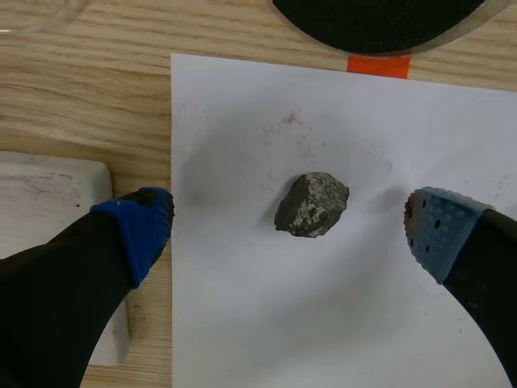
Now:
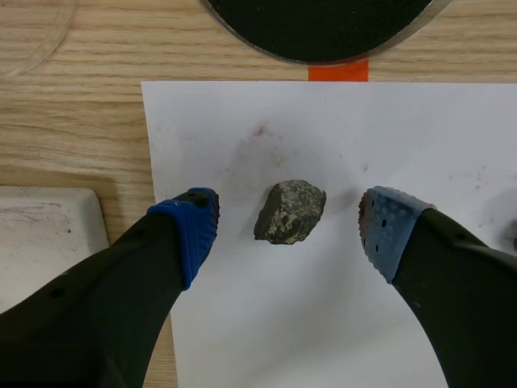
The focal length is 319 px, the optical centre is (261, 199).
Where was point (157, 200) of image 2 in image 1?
[172, 181]
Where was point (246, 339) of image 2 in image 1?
[247, 330]
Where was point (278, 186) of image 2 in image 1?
[304, 177]
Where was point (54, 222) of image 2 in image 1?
[62, 195]
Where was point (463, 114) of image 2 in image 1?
[495, 121]
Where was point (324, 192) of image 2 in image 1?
[347, 188]
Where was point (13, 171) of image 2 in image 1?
[18, 136]
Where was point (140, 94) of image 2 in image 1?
[168, 67]
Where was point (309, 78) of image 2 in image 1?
[348, 69]
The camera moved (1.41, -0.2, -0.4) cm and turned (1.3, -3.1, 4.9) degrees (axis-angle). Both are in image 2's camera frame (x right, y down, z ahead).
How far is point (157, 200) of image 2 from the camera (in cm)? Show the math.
In image 1: (172, 181)
Lens distortion: small
With the camera's turn undone = (172, 181) rotated by (-1.3, 3.1, -4.9) degrees = (190, 195)
Disparity in x = 190 - 157 = 33 px
Pixels from centre = 190 - 261 = -71 px
Depth = (focal length * move right - pixels from centre * move ahead) / disparity = (319 * 1.41 - (-71) * (-0.4)) / 33 = (449.79 - 28.4) / 33 = 421.39 / 33 = 12.8 cm
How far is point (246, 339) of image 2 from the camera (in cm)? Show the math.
In image 1: (247, 330)
Lens distortion: small
With the camera's turn undone = (247, 330) rotated by (-1.3, 3.1, -4.9) degrees = (276, 339)
Disparity in x = 276 - 246 = 30 px
Pixels from centre = 276 - 261 = 15 px
Depth = (focal length * move right - pixels from centre * move ahead) / disparity = (319 * 1.41 - 15 * (-0.4)) / 30 = (449.79 - (-6)) / 30 = 455.79 / 30 = 15.2 cm
